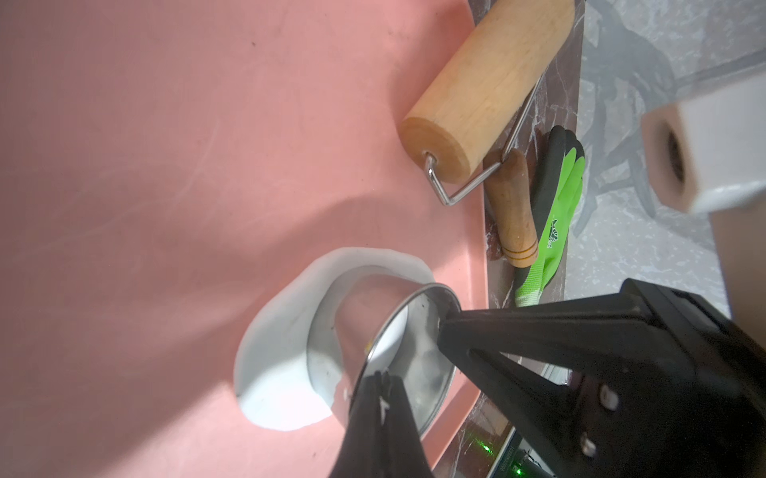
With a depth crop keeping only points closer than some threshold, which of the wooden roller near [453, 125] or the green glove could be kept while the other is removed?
the wooden roller
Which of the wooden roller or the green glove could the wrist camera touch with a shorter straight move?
the wooden roller
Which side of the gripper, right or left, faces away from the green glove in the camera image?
left
